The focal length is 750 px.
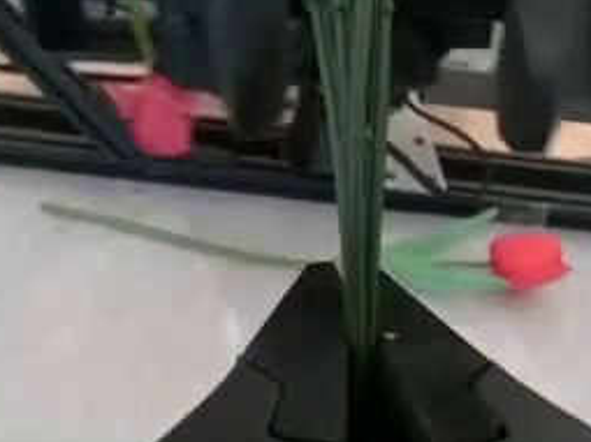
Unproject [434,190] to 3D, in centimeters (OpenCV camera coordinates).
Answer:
(9.8, -2.2, 53.2)

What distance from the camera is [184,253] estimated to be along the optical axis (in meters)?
0.46

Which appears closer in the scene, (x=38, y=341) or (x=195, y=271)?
(x=38, y=341)

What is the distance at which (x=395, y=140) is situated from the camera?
0.57 m

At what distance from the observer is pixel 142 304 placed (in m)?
0.42

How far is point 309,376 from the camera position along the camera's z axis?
0.07 metres

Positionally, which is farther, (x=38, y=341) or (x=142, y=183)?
(x=142, y=183)

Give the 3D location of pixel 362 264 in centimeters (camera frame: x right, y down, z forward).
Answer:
(0.8, 0.5, 9.6)

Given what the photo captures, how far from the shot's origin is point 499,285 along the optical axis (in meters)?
0.47

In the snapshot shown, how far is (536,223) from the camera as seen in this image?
537 millimetres

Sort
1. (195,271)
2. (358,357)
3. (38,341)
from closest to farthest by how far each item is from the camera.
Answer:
1. (358,357)
2. (38,341)
3. (195,271)

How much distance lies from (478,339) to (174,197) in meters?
0.21

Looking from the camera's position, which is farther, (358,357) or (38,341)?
(38,341)

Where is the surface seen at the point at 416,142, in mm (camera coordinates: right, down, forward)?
(92, -61, 575)

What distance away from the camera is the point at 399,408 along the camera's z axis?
7.3 cm

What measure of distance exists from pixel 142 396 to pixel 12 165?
0.710 ft

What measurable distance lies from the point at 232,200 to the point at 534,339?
212mm

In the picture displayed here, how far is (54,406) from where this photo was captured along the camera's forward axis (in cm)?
35.9

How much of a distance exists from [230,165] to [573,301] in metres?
0.24

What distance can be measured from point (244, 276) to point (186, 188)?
95 mm

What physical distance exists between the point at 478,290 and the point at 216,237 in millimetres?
169

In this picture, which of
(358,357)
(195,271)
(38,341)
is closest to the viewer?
(358,357)

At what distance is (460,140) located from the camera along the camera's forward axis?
60.3 cm
